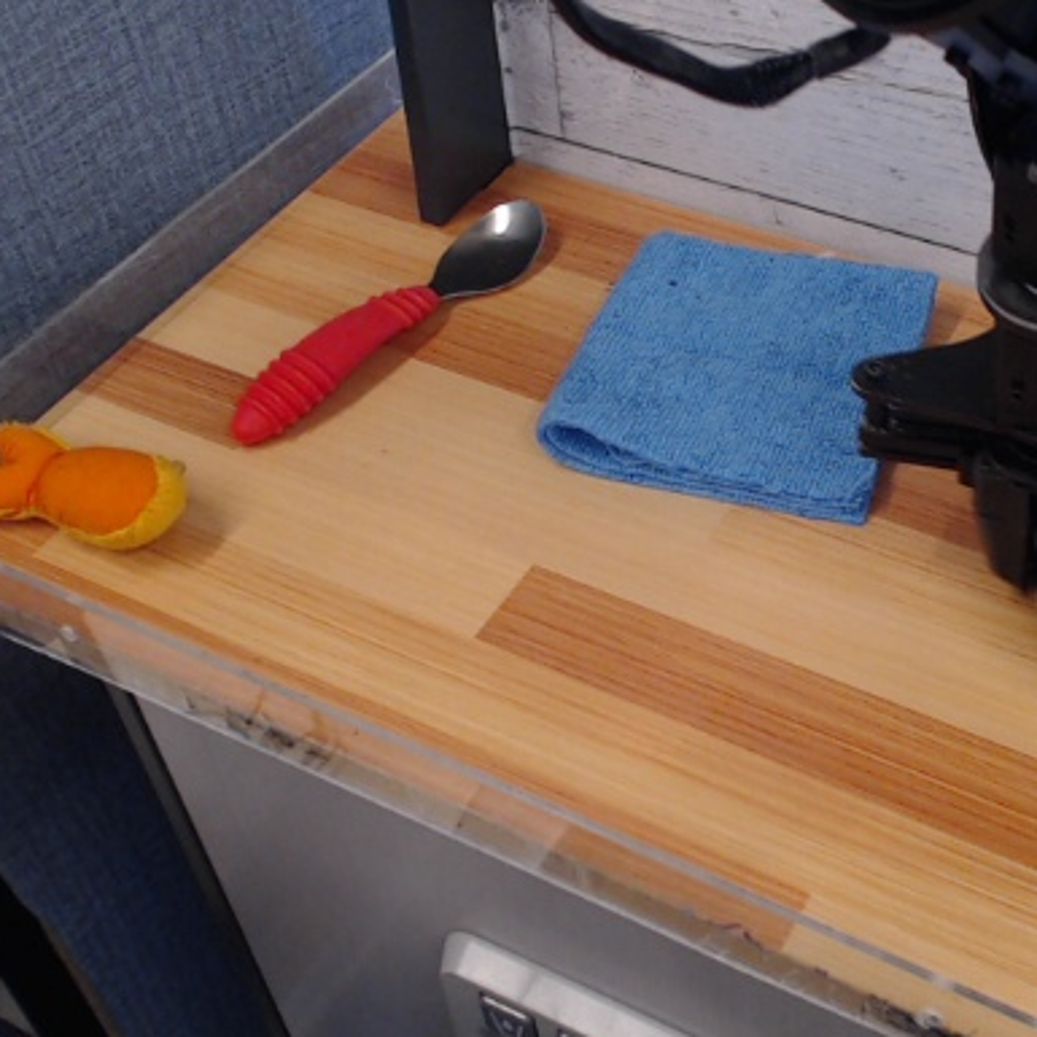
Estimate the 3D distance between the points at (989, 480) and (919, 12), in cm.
18.0
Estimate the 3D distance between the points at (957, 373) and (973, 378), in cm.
0.4
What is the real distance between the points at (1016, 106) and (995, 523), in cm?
11.6
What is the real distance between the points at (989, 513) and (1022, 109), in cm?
11.1
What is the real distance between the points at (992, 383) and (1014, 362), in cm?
1.1
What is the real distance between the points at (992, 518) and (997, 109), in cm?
11.7
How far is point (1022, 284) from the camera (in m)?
0.36
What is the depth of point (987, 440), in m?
0.41
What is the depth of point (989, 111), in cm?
34.6
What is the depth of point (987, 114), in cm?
34.6
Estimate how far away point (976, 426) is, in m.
0.41
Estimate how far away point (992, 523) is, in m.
0.43
